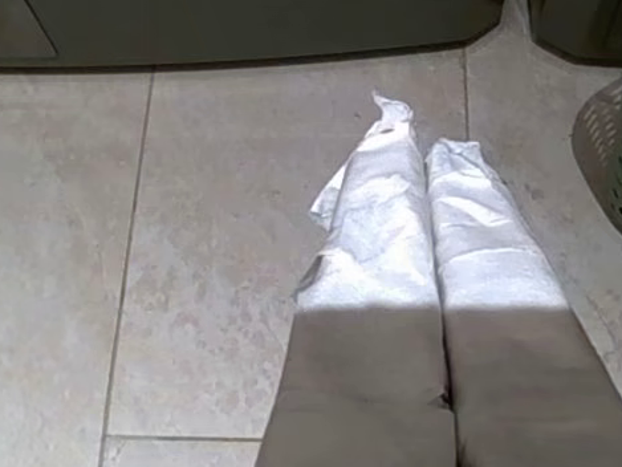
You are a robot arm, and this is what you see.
depth at the spot at (33,418) (mm):
792
distance from camera to the spot at (496,0) (mm):
865
the spot at (259,137) range from camera (mm):
886
true distance the spot at (33,418) to the spot at (259,137) (mm):
341
camera range to the spot at (64,433) (mm):
785
depth at the spot at (422,33) (mm):
871
the spot at (422,33) to the spot at (102,415) straight line (mm):
479
Euclidean distance the spot at (588,262) to the spot at (64,433) (mm):
505
